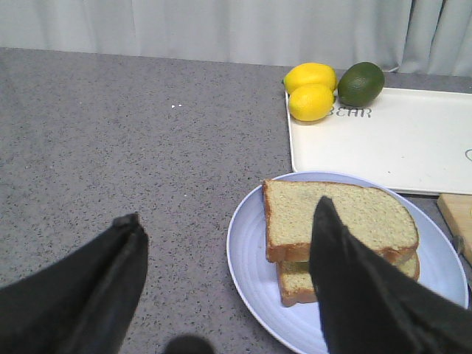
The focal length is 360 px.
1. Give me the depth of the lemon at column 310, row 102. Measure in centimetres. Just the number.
54.0
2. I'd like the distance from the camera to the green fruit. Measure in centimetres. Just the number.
57.5
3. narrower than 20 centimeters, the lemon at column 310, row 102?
Yes
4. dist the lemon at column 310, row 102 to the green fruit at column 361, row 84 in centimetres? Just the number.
10.0
